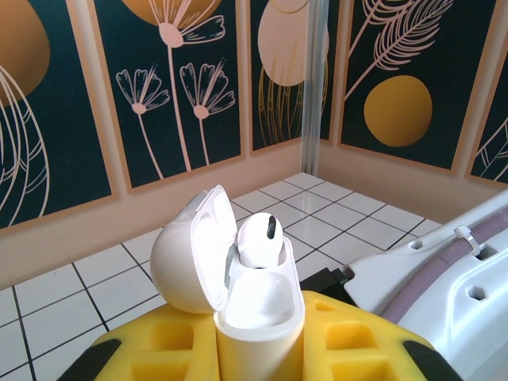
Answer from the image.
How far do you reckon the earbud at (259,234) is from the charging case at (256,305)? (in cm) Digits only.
2.6
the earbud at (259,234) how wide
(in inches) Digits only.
0.6
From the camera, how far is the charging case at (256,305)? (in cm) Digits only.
8.0
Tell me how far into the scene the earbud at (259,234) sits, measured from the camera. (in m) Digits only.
0.101
